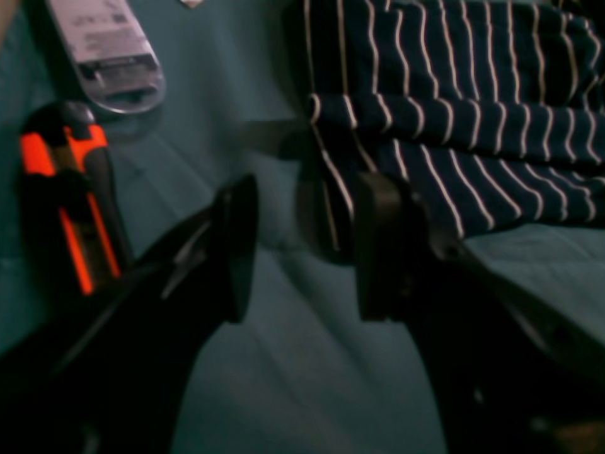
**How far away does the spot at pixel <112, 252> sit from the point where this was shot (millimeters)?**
186 millimeters

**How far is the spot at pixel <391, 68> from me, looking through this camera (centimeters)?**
26.7 centimeters

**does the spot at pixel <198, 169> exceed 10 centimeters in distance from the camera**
yes

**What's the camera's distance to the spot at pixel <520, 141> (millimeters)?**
274 millimeters

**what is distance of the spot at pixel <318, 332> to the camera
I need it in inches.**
8.1 inches

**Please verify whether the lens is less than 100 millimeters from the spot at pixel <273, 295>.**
no

